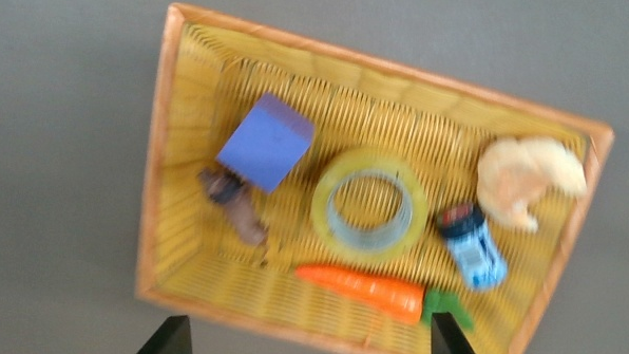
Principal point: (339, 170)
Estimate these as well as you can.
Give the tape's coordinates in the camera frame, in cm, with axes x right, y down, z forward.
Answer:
[4.1, 7.3, 40.9]
